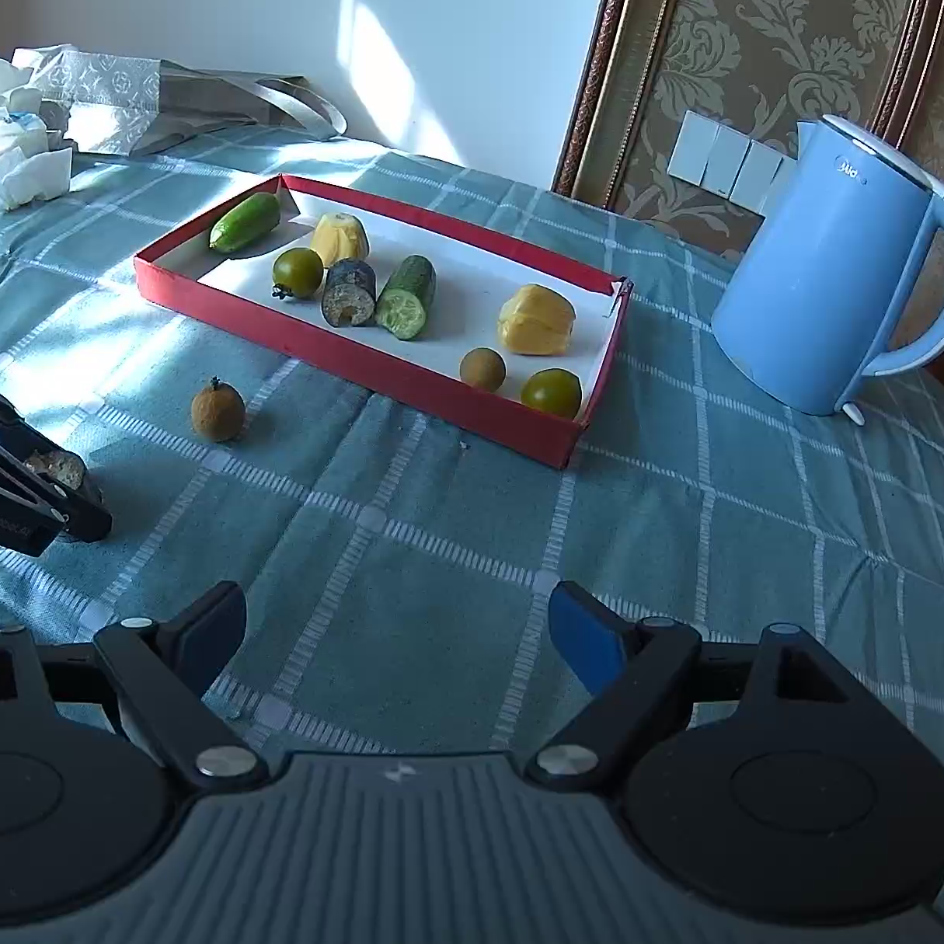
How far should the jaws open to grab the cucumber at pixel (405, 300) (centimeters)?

The breadth of the cucumber at pixel (405, 300) is about 3.1 centimeters.

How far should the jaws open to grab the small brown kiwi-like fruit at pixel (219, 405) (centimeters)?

The breadth of the small brown kiwi-like fruit at pixel (219, 405) is about 2.9 centimeters.

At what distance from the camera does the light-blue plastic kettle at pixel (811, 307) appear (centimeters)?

The estimated depth of the light-blue plastic kettle at pixel (811, 307) from the camera is 35.8 centimeters.

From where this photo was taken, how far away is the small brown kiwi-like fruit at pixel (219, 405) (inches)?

The small brown kiwi-like fruit at pixel (219, 405) sits 11.4 inches from the camera.

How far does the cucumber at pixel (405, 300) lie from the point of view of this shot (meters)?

The cucumber at pixel (405, 300) has a depth from the camera of 0.360 meters.

